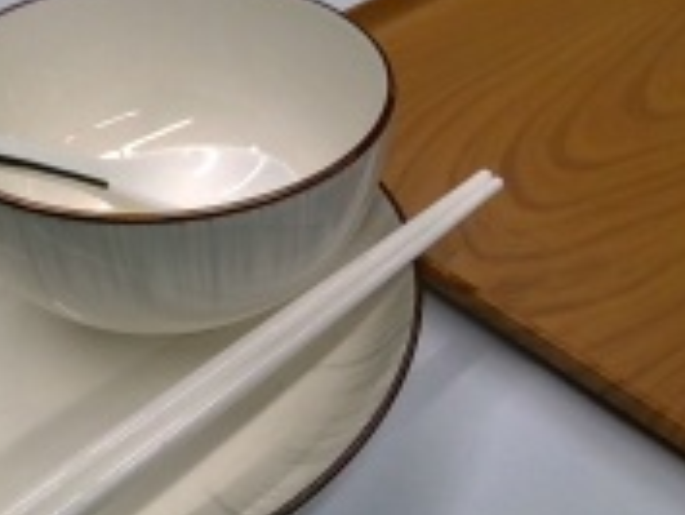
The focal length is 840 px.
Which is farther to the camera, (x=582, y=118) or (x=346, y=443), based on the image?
(x=582, y=118)

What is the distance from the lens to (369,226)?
23.7 centimetres

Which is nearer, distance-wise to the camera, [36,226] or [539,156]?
[36,226]

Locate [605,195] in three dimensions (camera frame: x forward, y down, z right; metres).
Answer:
(0.282, -0.020, 0.086)

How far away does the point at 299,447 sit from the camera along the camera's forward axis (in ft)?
0.65

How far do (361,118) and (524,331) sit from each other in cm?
7.2

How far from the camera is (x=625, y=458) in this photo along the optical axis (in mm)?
212

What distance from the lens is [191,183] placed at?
239mm

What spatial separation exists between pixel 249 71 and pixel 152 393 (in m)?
0.10

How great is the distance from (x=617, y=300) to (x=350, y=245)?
0.08 m

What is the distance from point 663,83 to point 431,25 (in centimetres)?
9.9

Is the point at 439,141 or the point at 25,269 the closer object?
the point at 25,269

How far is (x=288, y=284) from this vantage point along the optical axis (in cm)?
19.8

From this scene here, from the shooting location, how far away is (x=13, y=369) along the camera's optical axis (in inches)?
8.71

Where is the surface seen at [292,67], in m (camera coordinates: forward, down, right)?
(0.244, -0.055, -0.015)

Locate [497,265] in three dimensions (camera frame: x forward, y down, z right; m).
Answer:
(0.257, 0.002, 0.046)

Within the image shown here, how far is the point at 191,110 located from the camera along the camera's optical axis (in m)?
0.25

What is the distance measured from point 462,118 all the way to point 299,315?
0.481 feet

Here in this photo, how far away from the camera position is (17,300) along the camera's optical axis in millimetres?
241

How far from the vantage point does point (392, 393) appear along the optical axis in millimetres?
186

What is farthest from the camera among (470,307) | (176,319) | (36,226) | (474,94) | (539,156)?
(474,94)

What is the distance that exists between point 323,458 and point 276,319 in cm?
3.4

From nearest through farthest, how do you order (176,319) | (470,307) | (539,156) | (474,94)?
(176,319) → (470,307) → (539,156) → (474,94)
